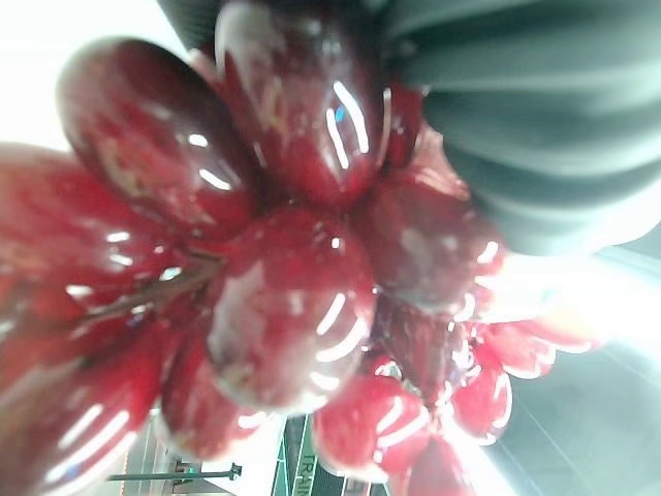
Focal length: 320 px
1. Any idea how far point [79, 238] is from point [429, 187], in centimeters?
6.4 cm
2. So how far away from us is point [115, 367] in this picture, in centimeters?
5.7 cm
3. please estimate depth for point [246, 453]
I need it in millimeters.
75 mm
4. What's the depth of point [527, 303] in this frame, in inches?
2.8 in
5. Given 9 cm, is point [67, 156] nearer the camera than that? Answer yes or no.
Yes
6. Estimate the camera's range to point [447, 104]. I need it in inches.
2.2 in
